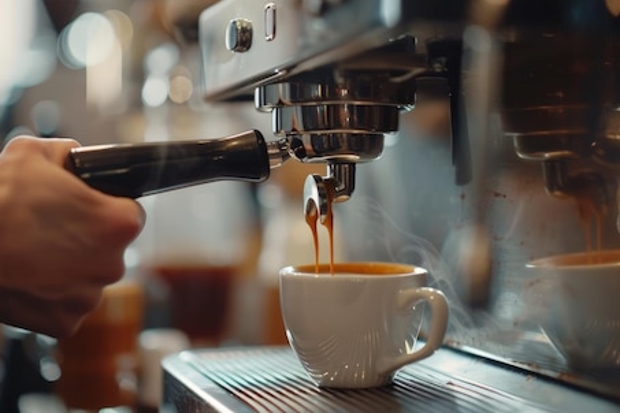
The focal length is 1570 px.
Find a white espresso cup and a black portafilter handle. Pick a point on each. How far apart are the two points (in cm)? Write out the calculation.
White espresso cup: pixel (359, 320), depth ≈ 83.3 cm
Black portafilter handle: pixel (170, 164), depth ≈ 78.2 cm
Difference across the image ≈ 12.7 cm
Depth difference = 83.3 − 78.2 = 5.1 cm
Straight-line distance = √(difference across the image² + depth difference²) = √(12.7² + 5.1²) = 13.7 cm
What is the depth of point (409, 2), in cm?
67.1
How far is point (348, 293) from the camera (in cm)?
83.2
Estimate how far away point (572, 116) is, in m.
0.77
